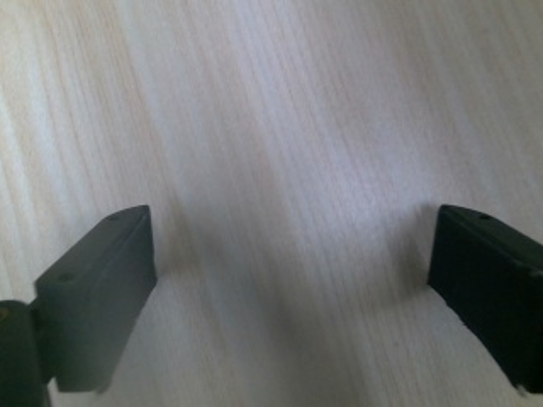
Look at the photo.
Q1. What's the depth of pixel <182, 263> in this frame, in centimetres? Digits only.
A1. 10.6

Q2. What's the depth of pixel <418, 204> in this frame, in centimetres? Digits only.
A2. 10.5

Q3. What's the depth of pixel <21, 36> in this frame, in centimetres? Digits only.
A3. 10.6

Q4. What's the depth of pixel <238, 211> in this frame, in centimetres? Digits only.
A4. 10.5

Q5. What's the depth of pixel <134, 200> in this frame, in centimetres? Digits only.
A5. 10.6

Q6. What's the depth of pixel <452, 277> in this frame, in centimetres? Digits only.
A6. 8.1

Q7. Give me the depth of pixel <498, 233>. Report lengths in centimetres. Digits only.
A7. 7.3

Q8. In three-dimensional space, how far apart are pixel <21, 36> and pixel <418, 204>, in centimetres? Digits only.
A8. 12.6

